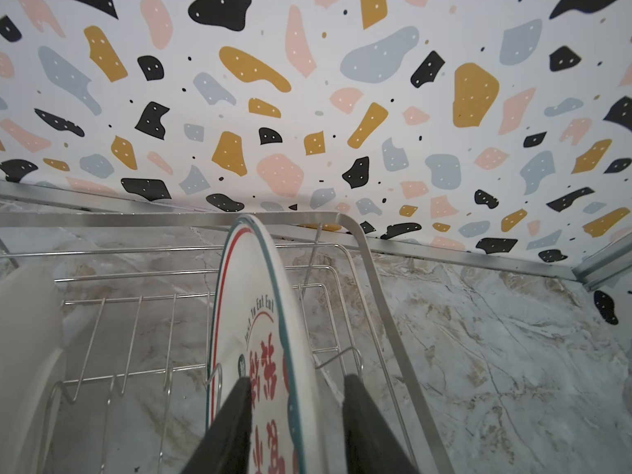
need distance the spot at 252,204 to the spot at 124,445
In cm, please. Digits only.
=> 26.1
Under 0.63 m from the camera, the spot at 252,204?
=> yes
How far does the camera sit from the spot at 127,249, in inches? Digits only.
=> 10.5
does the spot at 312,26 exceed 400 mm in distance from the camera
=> no
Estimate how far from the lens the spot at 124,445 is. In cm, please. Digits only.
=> 20.4
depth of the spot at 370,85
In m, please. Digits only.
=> 0.261
